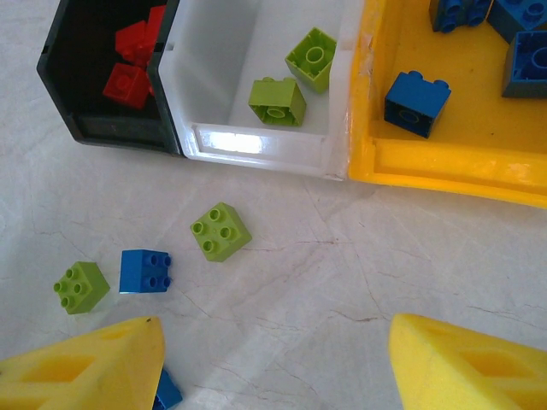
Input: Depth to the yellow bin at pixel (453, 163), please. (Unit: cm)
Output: 17.4cm.
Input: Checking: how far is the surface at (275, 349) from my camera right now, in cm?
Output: 22.8cm.
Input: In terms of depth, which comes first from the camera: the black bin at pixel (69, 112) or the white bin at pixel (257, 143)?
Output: The white bin.
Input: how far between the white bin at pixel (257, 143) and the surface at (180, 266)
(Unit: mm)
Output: 119mm.
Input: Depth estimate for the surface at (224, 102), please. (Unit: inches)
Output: 10.5in.
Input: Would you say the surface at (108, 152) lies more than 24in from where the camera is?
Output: No.
